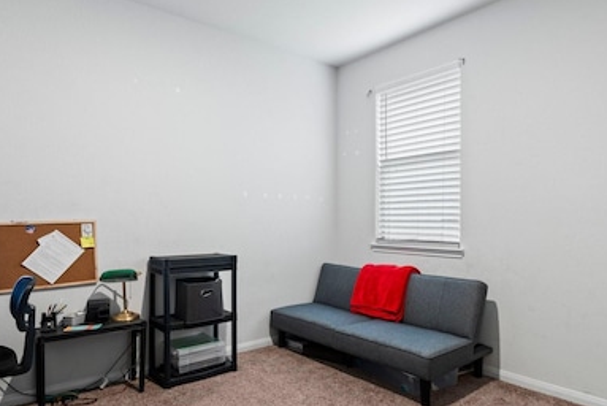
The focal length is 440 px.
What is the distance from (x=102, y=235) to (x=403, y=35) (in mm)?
2819

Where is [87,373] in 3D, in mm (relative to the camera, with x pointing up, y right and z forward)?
(-1158, -1452, 3000)

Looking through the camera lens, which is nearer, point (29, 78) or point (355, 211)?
point (29, 78)

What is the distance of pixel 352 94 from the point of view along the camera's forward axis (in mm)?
4317

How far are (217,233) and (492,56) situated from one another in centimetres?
249

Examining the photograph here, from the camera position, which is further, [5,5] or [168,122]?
[168,122]

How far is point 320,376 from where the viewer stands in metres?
3.14

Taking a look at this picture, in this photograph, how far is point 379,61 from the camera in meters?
4.04

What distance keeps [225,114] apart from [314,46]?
1035 millimetres

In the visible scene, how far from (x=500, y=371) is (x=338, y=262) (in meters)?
1.84

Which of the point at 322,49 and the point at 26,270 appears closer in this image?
the point at 26,270

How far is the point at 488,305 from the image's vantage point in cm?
311

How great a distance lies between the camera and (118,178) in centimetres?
319

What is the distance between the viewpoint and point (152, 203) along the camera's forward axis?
132 inches

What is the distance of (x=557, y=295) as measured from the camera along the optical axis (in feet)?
8.97

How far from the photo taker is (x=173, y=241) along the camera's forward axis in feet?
11.3

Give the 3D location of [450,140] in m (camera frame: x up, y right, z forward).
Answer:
(0.49, 1.17, 3.45)

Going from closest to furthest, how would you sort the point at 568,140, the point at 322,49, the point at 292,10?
1. the point at 568,140
2. the point at 292,10
3. the point at 322,49

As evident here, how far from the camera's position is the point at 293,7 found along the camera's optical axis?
331 cm

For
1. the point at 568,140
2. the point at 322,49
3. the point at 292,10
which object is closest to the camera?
the point at 568,140

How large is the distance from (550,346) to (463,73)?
6.67 ft

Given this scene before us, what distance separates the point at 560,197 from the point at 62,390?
345 centimetres

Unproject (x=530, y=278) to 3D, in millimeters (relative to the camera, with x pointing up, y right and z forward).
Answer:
(-510, 1534, 2880)
